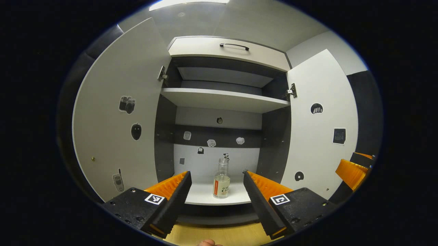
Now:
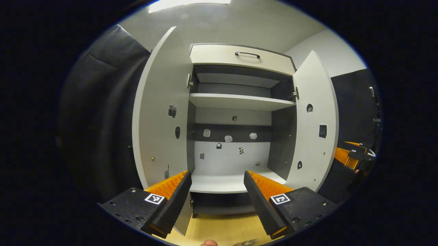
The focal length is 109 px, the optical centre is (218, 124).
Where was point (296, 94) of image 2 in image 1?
[292, 92]
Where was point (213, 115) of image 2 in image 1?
[195, 116]
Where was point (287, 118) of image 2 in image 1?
[280, 121]
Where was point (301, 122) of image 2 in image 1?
[300, 125]
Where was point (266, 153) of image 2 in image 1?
[255, 160]
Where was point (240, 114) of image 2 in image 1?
[226, 116]
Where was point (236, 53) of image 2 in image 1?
[221, 44]
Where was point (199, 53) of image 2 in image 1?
[180, 45]
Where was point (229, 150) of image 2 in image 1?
[212, 155]
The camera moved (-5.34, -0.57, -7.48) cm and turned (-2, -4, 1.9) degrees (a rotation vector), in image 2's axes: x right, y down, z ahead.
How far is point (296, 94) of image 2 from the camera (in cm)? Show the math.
In image 1: (292, 92)
Lens distortion: too large to triangulate
Depth ≈ 37.1 cm
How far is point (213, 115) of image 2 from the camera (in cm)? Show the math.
In image 1: (195, 116)
Lens distortion: small
Without the rotation = (195, 116) rotated by (2, 4, -1.9) degrees = (202, 113)
Disparity in x = 202 − 213 = -11 px
Pixels from centre = 202 − 218 = -16 px
Depth = (focal length × move right − pixels from centre × move ahead) / disparity = (109 × (-5.34) − (-16) × (-7.48)) / (-11) = (-582.06 − 119.68) / (-11) = -701.74 / (-11) = 63.8 cm
